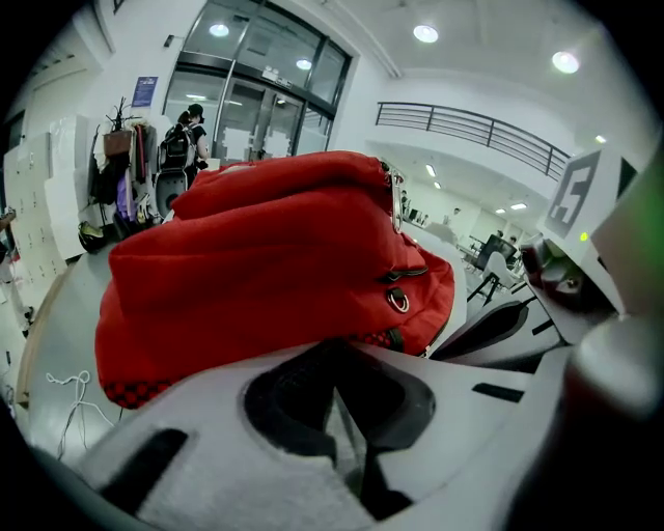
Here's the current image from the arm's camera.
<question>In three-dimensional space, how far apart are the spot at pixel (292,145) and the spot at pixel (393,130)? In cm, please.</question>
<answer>272.6cm</answer>
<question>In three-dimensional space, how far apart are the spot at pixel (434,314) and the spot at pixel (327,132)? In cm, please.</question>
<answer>461.4cm</answer>
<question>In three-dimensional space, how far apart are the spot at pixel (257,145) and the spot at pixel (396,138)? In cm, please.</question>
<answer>338.5cm</answer>
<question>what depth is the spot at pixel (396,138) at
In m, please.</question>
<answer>3.262m</answer>
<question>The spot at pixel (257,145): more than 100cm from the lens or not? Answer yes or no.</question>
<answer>yes</answer>
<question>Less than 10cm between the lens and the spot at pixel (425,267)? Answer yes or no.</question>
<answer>no</answer>
